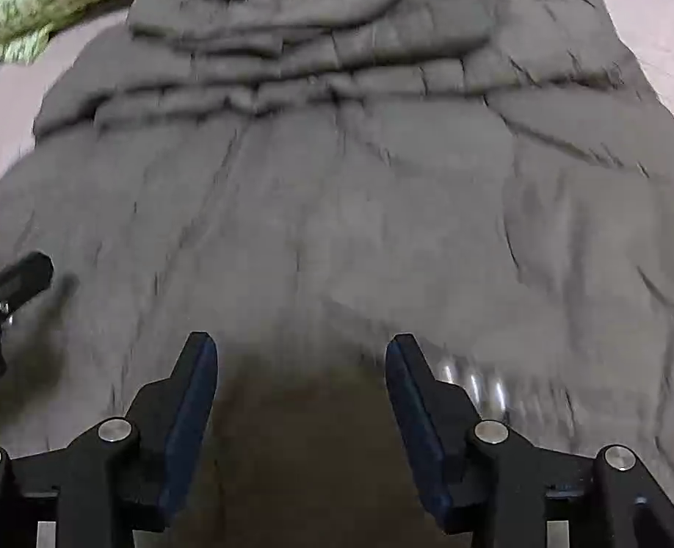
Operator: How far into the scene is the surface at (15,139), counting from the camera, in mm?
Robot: 425 millimetres
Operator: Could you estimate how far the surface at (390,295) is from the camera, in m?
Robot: 0.173 metres
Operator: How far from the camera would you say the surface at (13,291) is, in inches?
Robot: 6.1 inches
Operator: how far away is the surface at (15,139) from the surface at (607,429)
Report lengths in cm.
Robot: 59.9 centimetres
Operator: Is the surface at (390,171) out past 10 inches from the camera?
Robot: Nope
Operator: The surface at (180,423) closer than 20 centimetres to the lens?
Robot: Yep
